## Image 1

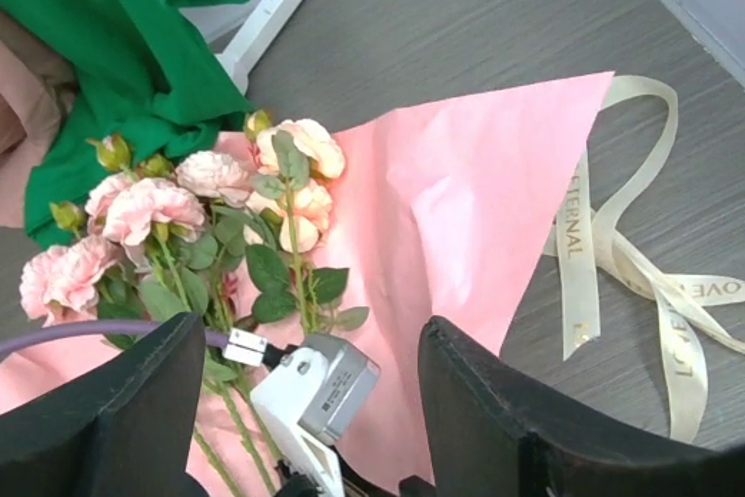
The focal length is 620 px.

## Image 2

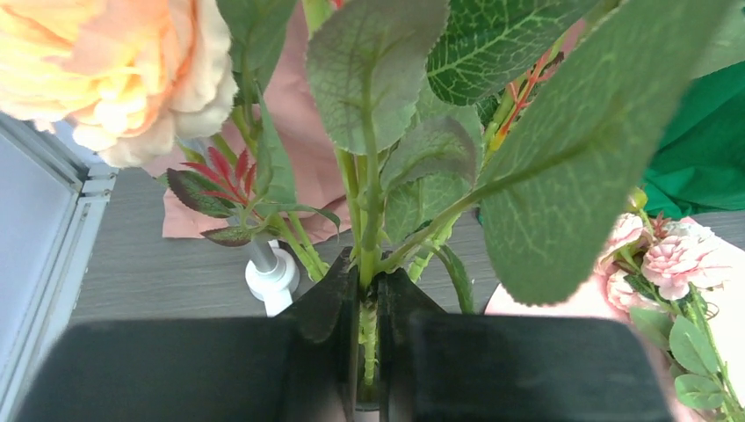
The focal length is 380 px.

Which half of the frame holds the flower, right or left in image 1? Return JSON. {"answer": "left"}
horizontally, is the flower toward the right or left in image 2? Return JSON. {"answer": "right"}
